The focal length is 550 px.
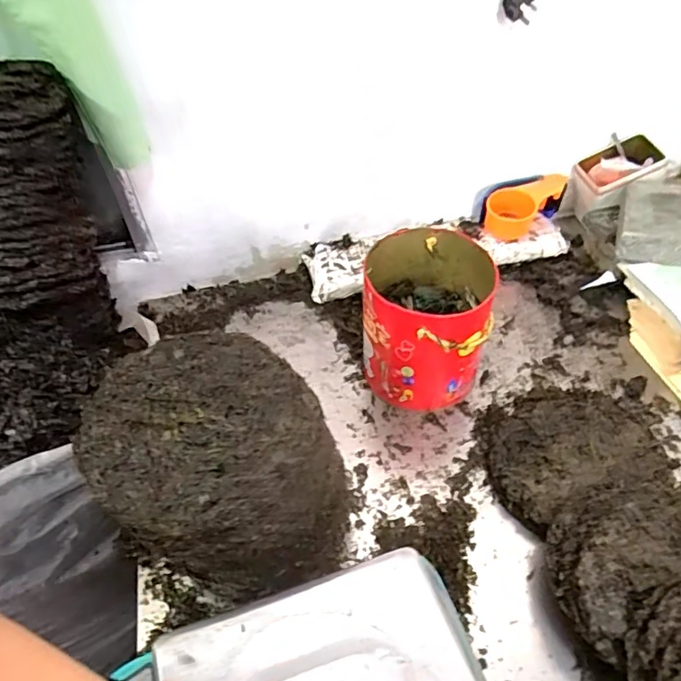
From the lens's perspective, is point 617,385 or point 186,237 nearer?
point 617,385

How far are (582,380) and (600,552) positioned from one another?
31.3cm

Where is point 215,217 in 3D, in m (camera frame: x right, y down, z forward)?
(-0.210, -0.198, 0.941)

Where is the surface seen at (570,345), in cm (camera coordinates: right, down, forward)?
(34.7, 1.3, 84.2)

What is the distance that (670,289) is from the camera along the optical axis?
0.82 metres

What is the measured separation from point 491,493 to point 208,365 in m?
0.39

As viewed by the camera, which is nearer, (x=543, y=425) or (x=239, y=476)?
(x=239, y=476)

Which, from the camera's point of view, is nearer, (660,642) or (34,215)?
(660,642)

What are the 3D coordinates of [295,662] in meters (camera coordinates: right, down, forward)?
(-0.036, 0.254, 0.399)

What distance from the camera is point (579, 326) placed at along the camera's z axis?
86.9 centimetres

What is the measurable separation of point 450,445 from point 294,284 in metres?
0.40

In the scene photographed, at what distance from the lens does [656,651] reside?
0.46 metres

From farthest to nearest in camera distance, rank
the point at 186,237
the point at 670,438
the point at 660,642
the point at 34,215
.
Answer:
the point at 186,237
the point at 670,438
the point at 34,215
the point at 660,642

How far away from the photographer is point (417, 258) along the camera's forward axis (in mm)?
782

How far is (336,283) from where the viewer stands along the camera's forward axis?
0.92m

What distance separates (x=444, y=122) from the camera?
888mm

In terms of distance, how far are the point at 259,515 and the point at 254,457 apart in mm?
47

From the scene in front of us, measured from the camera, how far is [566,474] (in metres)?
0.66

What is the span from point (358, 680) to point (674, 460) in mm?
525

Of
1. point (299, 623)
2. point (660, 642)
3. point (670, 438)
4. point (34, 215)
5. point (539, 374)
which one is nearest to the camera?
point (299, 623)

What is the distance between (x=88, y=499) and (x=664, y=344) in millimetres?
800

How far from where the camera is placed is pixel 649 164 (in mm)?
924

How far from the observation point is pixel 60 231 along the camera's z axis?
660 mm
